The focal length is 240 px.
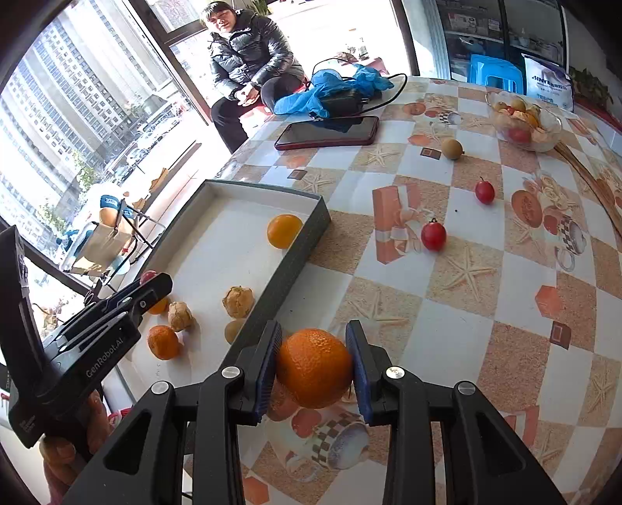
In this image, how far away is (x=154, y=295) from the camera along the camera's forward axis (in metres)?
0.150

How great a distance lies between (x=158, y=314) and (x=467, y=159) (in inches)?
16.49

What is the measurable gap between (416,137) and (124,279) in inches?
73.82

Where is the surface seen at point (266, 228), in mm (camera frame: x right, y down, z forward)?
(-53, -41, 264)

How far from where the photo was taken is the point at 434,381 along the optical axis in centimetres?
14.1

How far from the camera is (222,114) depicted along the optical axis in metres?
1.099

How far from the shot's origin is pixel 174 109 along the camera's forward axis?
5.426 ft

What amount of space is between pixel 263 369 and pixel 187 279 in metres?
0.234

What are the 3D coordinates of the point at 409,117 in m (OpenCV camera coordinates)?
(0.146, -0.224, 0.293)

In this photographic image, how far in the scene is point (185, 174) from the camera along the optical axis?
5.258ft

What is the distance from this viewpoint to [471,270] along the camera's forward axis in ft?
0.552

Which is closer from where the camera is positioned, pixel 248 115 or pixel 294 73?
pixel 294 73

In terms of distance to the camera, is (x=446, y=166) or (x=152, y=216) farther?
(x=152, y=216)

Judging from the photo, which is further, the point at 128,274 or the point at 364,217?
the point at 128,274

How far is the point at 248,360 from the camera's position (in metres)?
0.086

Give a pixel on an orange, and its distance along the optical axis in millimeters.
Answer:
(314, 367), 87 millimeters

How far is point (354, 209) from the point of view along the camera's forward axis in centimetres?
24.0

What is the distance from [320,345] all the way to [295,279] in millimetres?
131
